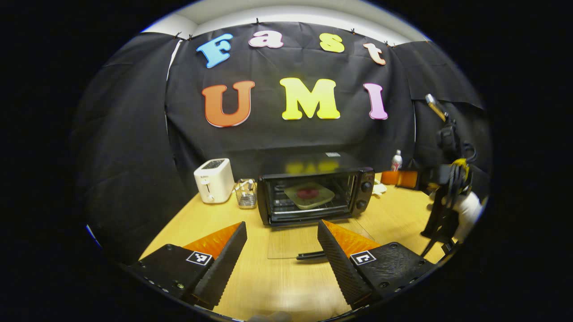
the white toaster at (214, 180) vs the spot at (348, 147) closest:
white toaster at (214, 180)
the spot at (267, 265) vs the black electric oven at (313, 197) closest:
spot at (267, 265)
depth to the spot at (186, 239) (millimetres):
286
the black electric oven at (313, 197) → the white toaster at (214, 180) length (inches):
14.0
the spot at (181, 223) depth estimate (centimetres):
35.2
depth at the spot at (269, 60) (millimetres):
607
